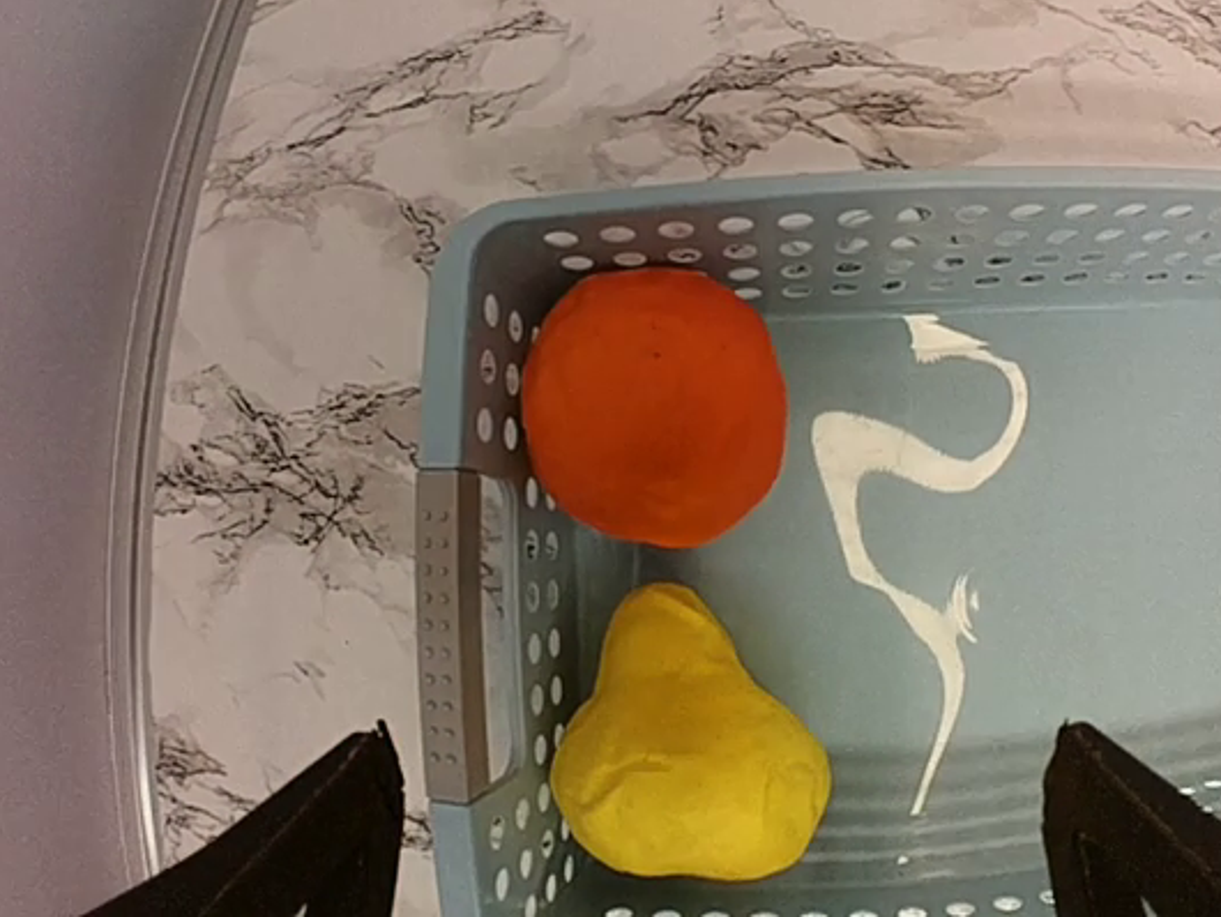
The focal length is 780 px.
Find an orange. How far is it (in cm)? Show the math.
Location: (655, 385)
Edges: (654, 270), (654, 542)
Apparent size = 542 - 270 = 272 px
Real size ≈ 6.8 cm
Distance = focal length × real size / apparent size = 780 × 6.8 / 272 = 19.5 cm
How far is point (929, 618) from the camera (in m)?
0.23
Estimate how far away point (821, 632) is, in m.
0.23
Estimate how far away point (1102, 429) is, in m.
0.23
